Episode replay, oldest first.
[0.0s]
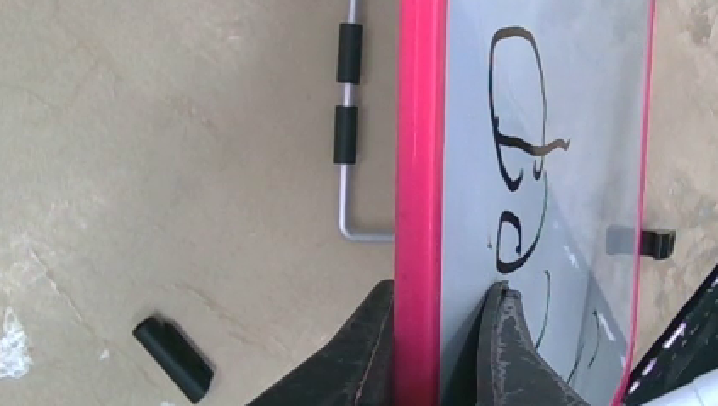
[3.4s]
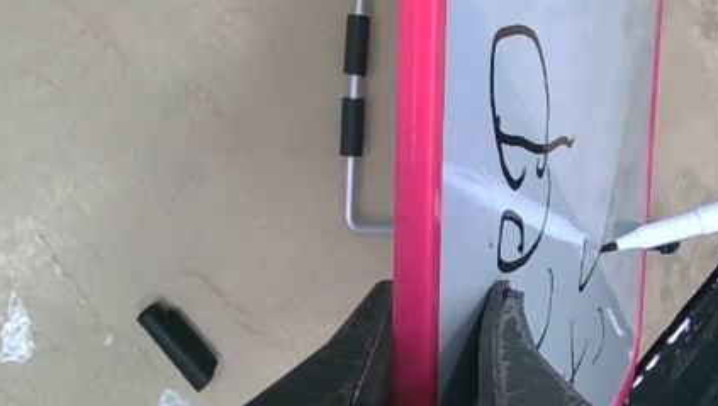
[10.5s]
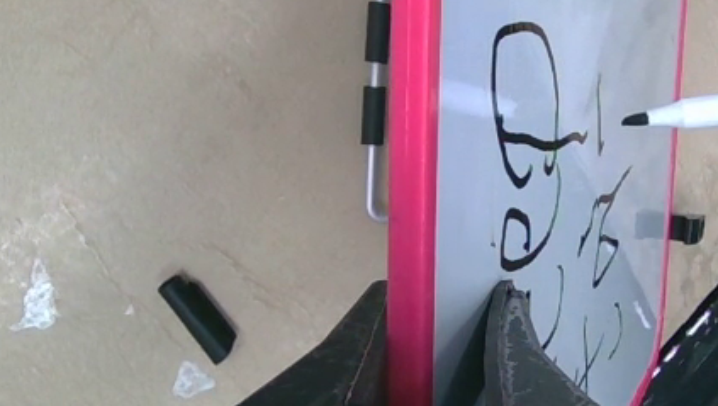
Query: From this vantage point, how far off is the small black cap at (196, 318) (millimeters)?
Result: Around 328mm
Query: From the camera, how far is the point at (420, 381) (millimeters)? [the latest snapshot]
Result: Around 112mm
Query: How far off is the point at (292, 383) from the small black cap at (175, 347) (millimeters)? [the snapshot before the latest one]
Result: Around 245mm
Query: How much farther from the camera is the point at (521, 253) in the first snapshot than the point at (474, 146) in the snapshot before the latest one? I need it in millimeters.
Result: 33mm
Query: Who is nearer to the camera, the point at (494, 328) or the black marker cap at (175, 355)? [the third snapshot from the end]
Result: The point at (494, 328)
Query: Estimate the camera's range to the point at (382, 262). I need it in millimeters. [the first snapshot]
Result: Around 348mm
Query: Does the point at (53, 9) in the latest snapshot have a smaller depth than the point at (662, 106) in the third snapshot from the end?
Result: Yep
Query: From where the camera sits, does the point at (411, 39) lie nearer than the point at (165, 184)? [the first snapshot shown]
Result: Yep
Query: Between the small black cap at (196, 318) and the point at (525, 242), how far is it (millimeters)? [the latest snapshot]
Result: Around 205mm
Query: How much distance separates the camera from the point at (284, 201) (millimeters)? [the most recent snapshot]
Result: Around 332mm
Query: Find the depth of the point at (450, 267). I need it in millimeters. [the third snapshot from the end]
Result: Around 116mm
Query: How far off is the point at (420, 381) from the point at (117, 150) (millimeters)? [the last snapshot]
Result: Around 237mm
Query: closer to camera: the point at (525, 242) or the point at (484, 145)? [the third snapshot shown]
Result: The point at (484, 145)
